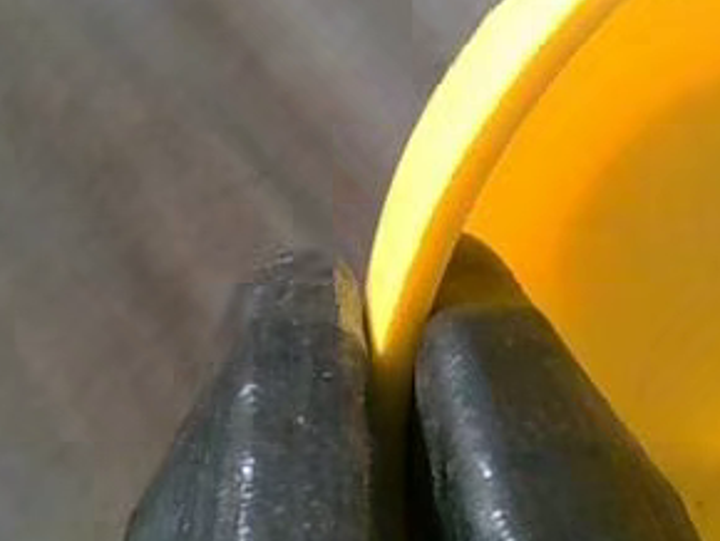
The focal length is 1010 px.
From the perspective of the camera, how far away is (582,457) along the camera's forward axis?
65mm

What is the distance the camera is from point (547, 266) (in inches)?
4.95

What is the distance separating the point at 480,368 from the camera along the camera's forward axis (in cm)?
7.0

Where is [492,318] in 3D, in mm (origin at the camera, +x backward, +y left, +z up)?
(-74, -10, -3)

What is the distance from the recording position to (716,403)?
0.141 m

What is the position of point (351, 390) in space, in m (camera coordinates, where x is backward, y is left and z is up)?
(-0.069, 0.001, -0.008)

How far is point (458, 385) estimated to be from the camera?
2.76 inches

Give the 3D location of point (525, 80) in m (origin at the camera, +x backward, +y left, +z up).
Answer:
(-0.072, -0.012, 0.014)

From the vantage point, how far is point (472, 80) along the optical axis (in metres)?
0.077

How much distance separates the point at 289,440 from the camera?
0.064m

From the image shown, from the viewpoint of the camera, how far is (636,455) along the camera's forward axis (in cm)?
6.8

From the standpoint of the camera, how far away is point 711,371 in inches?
5.48
